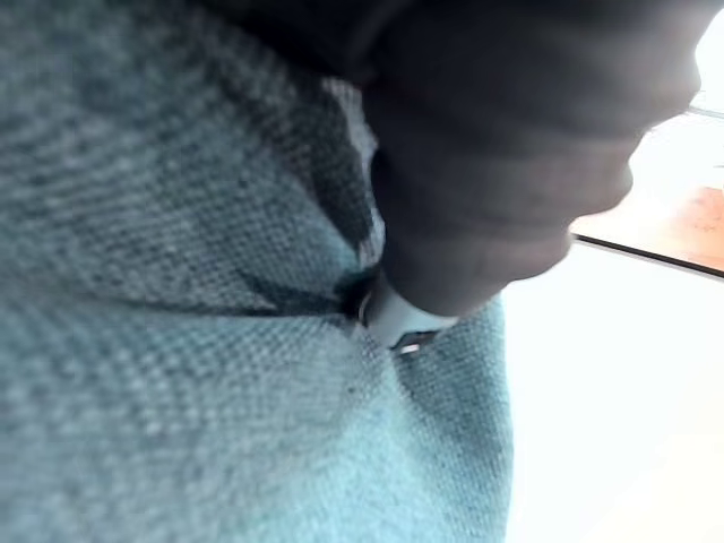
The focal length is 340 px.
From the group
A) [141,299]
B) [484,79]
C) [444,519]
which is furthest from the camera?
[444,519]

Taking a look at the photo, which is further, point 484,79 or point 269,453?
point 269,453

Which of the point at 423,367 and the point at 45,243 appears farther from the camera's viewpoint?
the point at 423,367

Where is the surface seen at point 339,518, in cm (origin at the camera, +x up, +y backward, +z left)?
(-6.4, -9.3, 0.8)

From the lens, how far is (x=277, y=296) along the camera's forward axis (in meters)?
0.087

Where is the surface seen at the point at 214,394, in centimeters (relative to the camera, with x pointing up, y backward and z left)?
(-2.1, -6.5, 3.0)

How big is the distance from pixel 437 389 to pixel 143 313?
98 millimetres

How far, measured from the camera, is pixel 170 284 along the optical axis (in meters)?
0.069

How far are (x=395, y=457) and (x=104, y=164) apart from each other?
110mm

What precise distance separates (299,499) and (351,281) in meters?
0.057

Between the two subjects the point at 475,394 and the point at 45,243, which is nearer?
the point at 45,243

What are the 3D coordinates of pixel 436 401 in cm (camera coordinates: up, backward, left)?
(-4.4, -12.6, -2.4)

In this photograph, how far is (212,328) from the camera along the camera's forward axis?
69 mm

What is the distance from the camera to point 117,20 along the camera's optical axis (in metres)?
0.054

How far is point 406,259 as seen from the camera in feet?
0.253

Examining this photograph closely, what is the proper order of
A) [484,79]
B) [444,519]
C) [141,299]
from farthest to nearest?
1. [444,519]
2. [141,299]
3. [484,79]

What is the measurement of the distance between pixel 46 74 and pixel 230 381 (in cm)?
5.8

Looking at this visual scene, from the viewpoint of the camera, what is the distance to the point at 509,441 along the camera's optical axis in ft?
0.420

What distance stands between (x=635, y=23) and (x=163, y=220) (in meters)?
0.078

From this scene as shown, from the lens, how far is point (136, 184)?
0.063m

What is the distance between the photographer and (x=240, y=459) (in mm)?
68

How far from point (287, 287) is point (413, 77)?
0.187 feet

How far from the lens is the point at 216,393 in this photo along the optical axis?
2.57 inches
